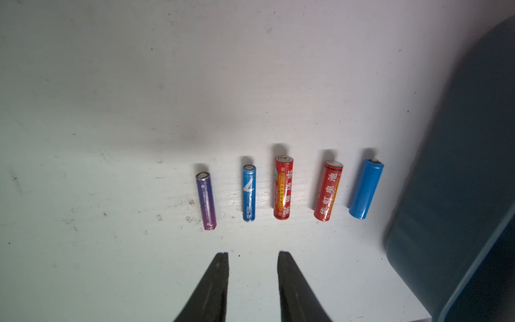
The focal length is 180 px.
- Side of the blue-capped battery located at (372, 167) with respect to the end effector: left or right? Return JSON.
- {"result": "right"}
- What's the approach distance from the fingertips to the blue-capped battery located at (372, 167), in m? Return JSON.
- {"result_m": 0.062}
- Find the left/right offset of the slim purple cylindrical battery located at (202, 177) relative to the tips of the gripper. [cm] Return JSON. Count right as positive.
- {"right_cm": -3.7}
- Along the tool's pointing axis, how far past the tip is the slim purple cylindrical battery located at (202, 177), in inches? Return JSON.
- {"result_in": 1.7}
